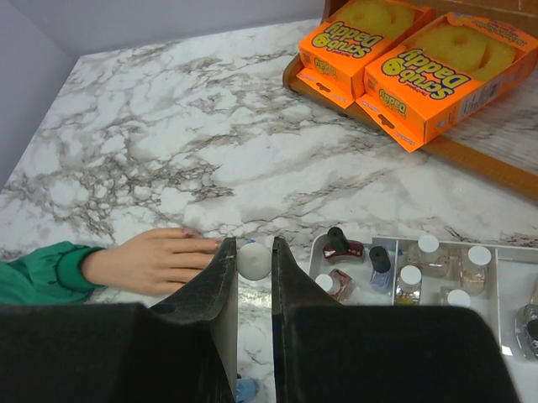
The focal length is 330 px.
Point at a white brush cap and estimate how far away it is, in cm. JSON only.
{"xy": [254, 262], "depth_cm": 13.5}
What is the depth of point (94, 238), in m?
0.51
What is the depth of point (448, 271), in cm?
29.9
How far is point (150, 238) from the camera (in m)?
0.43
